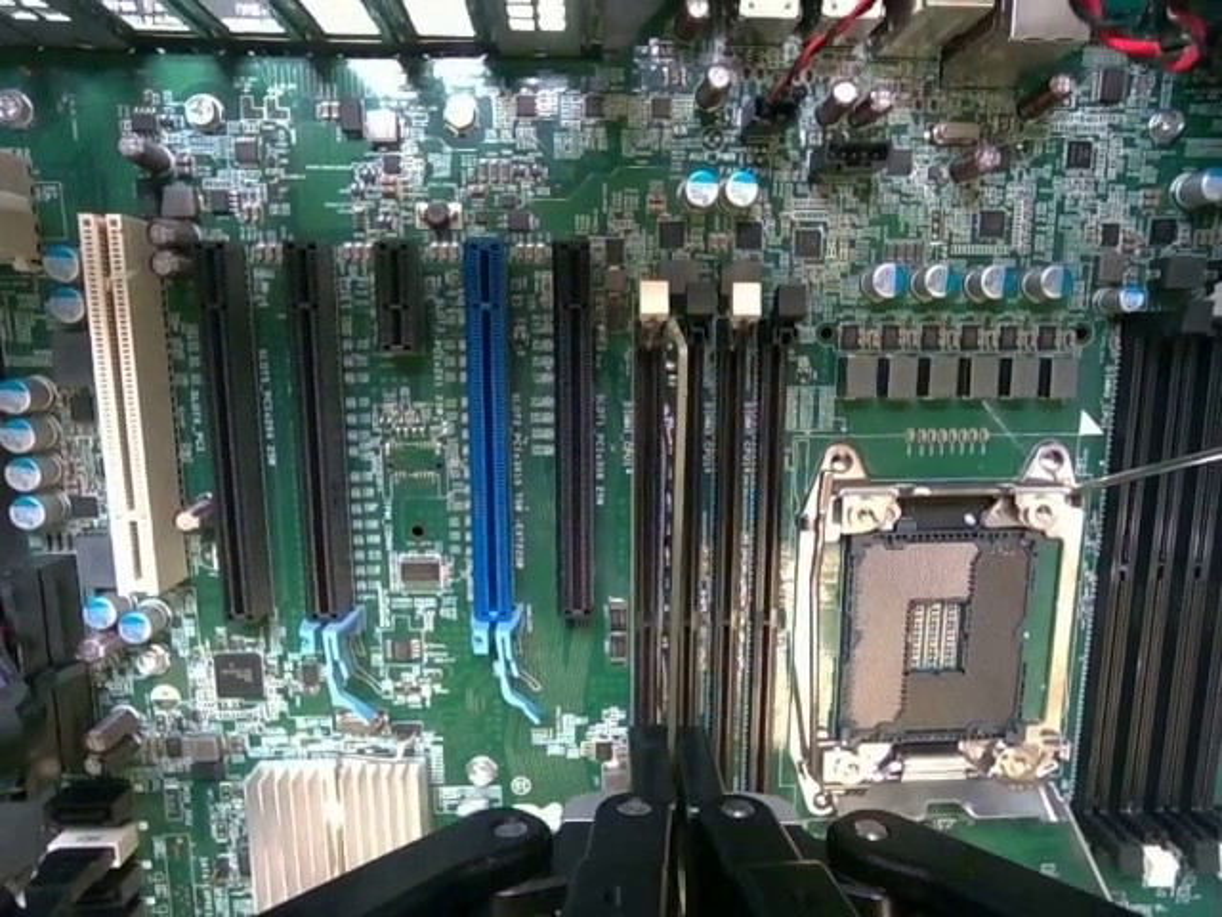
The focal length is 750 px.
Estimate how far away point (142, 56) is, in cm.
16.8
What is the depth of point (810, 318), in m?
0.186
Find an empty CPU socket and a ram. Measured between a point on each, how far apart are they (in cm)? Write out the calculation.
Empty CPU socket: at (944, 629), depth ≈ 19.9 cm
Ram: at (680, 503), depth ≈ 18.8 cm
Gap across the image ≈ 7.9 cm
Depth gap = 19.9 - 18.8 = 1.1 cm
Total distance = √(gap across the image² + depth gap²) = √(7.9² + 1.1²) = 8.0 cm
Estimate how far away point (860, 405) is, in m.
0.190
